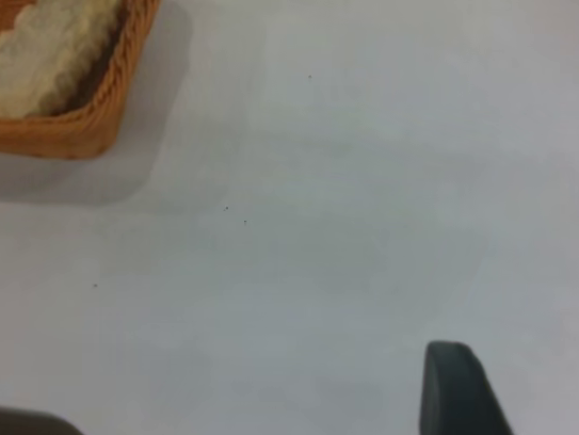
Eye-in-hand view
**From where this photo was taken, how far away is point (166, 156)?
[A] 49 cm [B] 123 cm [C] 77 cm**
[A] 49 cm

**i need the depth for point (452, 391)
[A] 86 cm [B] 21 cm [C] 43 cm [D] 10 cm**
[D] 10 cm

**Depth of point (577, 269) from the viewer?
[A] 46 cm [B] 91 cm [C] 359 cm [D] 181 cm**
[A] 46 cm

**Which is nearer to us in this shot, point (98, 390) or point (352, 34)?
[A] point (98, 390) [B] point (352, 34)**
[A] point (98, 390)

